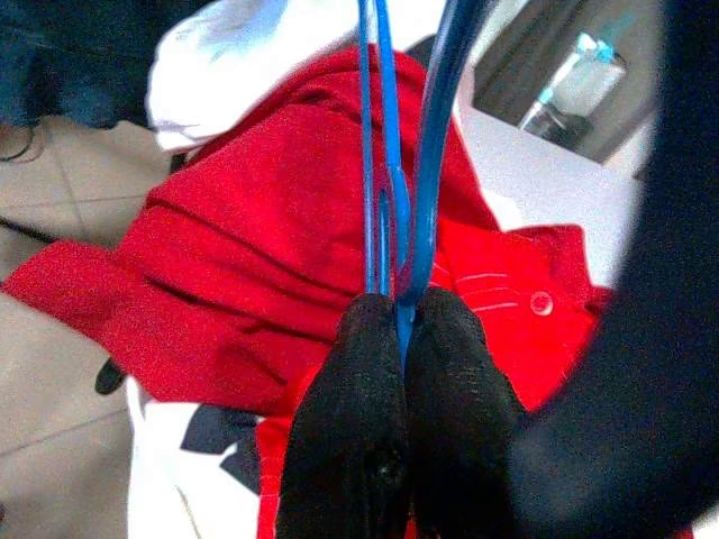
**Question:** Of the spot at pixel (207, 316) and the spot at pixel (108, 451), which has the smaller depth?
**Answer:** the spot at pixel (207, 316)

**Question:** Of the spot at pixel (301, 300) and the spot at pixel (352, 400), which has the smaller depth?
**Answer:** the spot at pixel (352, 400)

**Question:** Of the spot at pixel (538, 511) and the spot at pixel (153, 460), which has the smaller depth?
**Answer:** the spot at pixel (538, 511)

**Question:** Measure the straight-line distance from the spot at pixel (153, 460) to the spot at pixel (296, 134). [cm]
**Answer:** 17 centimeters

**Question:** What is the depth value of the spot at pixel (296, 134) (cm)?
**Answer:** 23 centimeters

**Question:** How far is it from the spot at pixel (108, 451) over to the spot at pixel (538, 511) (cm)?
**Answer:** 96 centimeters

